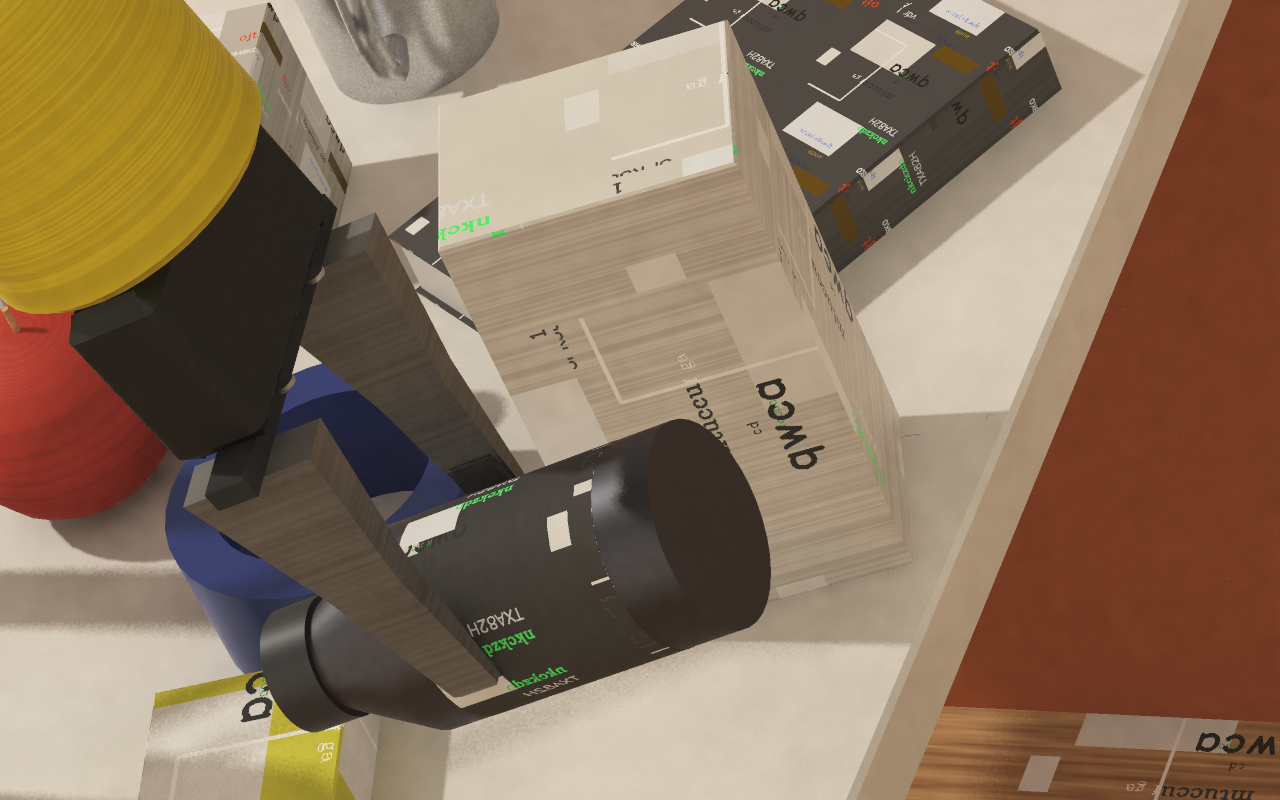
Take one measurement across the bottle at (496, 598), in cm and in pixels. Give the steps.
Real size ≈ 12.1 cm
Opposite edges: (266, 680), (758, 507)
Apparent size = √((758 − 266)² + (680 − 507)²) = 522 px
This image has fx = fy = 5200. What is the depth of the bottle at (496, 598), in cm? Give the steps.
Distance from the camera = focal length × real size / apparent size = 5200 × 12.1 / 522 = 120.5 cm
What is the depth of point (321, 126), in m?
1.849
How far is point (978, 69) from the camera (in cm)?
174.6
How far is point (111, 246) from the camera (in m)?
1.070
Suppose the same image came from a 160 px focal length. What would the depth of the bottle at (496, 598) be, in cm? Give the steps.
Distance from the camera = focal length × real size / apparent size = 160 × 12.1 / 522 = 3.7 cm
